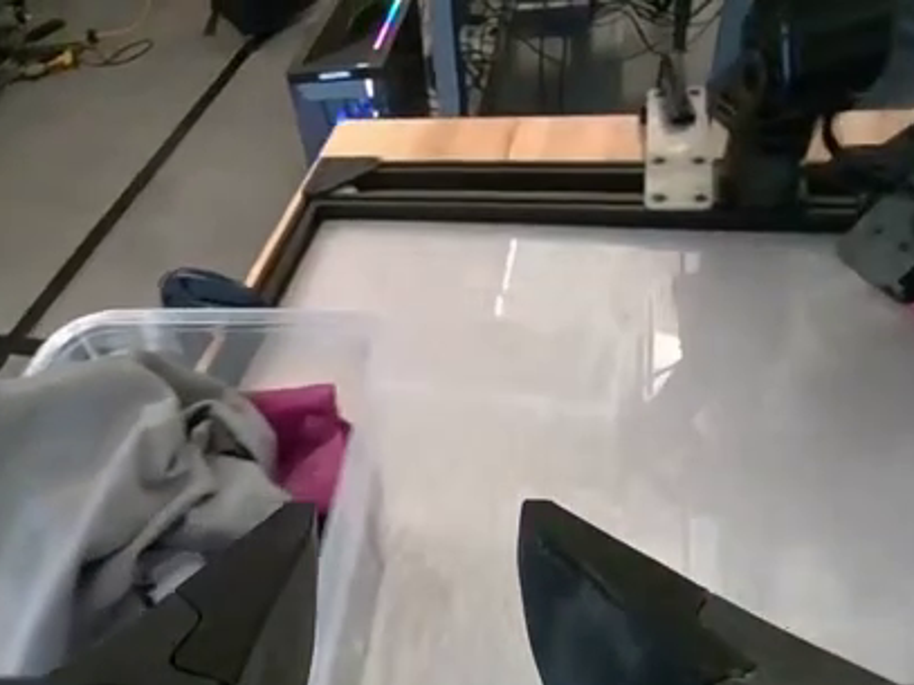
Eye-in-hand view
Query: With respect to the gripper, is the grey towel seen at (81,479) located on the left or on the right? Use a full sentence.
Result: To line up with the grey towel seen at (81,479), the gripper must shift left.
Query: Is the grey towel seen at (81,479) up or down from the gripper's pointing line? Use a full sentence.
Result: In gripper coordinates, the vertical direction toward the grey towel seen at (81,479) is down.
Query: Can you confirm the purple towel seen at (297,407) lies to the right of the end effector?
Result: No
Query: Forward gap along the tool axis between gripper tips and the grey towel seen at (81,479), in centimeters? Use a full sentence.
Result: Along where the gripper points, the separation between its tips and the grey towel seen at (81,479) is 17.7cm.
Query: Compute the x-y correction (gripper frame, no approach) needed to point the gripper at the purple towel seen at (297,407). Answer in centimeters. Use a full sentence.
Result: To center the purple towel seen at (297,407) on the tool axis, the gripper moves 4.2cm to the left and 6.6cm down.
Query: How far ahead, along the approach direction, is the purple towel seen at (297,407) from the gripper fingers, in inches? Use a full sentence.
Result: The forward distance from the fingertips along the tool axis to the purple towel seen at (297,407) is 9.5in.
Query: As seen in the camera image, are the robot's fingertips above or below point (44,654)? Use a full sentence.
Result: In the camera image, the robot's fingertips are above point (44,654).
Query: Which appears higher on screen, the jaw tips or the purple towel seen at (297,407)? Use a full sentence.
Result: In the picture, the purple towel seen at (297,407) appears higher than the jaw tips.
